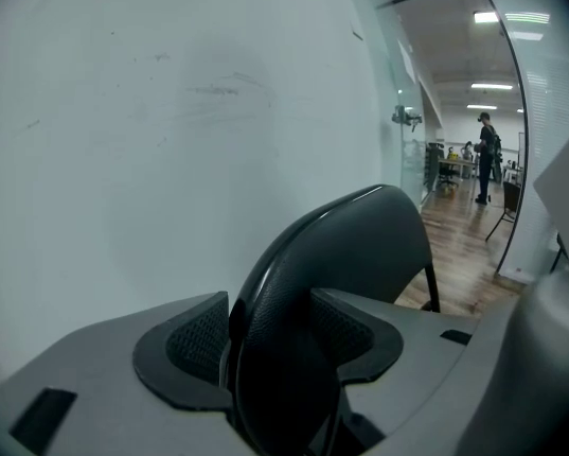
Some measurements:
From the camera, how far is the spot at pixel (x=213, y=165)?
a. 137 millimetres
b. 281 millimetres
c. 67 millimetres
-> b
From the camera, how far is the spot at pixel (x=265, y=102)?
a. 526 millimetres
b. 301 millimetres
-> b
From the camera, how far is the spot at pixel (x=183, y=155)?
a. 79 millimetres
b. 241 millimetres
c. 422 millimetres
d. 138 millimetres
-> b
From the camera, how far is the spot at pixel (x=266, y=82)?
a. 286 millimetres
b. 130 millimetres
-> a
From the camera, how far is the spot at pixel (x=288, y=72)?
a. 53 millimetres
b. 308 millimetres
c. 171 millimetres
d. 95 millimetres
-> b
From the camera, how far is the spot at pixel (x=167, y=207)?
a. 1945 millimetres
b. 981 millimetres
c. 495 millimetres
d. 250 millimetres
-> d
